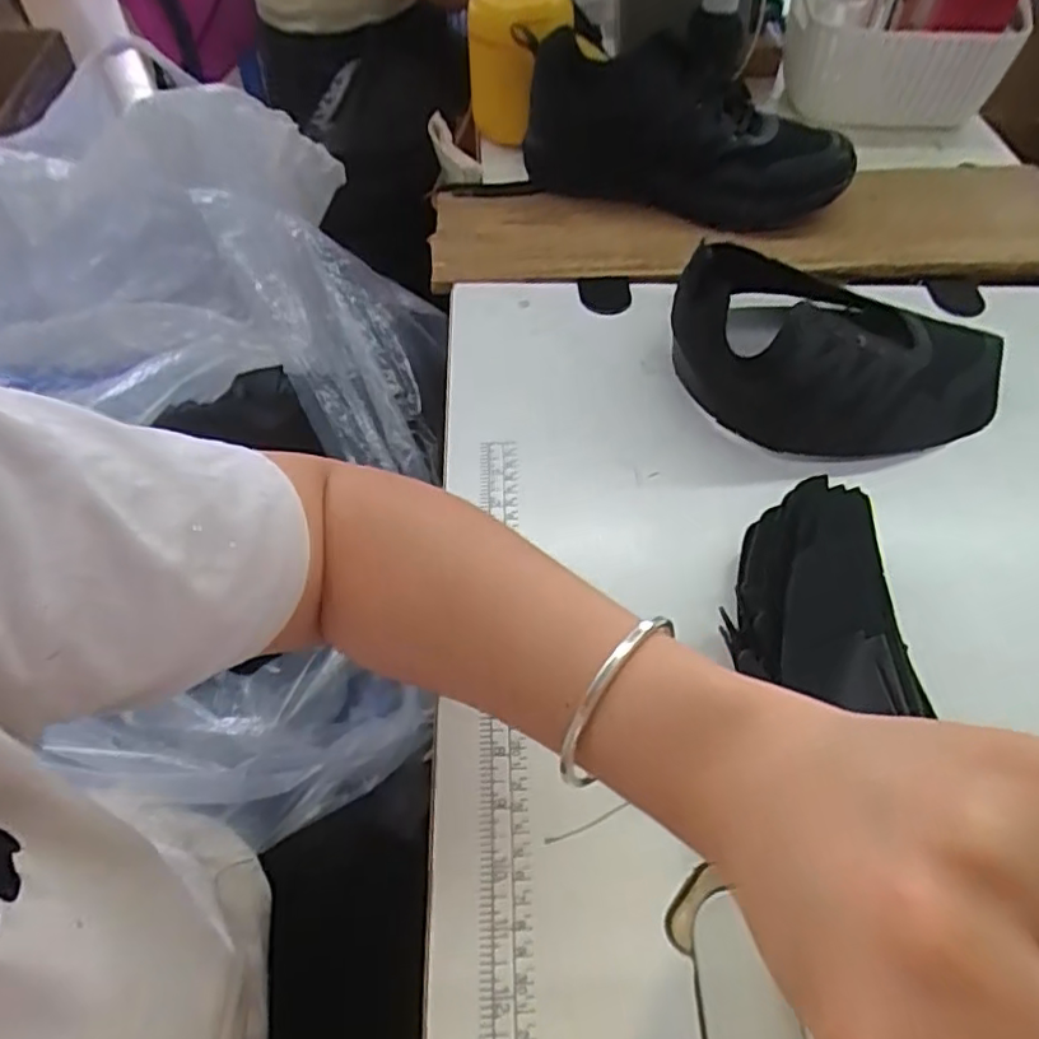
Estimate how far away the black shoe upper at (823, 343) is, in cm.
47.8
